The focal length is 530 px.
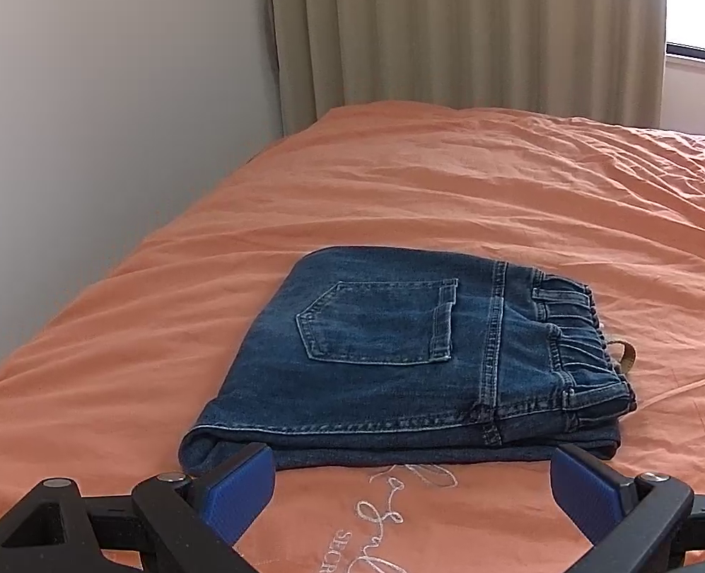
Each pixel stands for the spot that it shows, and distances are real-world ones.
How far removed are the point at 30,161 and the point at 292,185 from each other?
1.916ft

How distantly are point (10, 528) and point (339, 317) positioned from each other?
0.42 meters

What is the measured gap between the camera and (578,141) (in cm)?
97.6

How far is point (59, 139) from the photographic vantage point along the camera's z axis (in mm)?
993

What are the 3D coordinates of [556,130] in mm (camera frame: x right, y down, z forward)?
(452, -362, 1100)

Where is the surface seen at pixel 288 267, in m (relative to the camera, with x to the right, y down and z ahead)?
(-0.075, -0.022, 0.615)

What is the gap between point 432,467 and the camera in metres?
0.37

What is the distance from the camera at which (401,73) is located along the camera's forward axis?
5.933 ft

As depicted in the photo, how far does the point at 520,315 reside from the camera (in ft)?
1.51

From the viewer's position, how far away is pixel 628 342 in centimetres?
47.0

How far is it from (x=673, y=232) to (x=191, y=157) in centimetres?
132.0

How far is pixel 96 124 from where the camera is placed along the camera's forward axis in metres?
1.10

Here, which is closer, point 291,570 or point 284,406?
point 291,570

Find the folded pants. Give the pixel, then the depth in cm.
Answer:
(410, 373), 40.6 cm

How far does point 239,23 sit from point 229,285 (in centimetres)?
144.0

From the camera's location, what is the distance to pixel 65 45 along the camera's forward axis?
946 mm

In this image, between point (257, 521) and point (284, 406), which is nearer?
point (257, 521)

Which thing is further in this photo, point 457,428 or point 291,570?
point 457,428

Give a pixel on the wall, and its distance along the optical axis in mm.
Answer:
[42,79], 906 mm
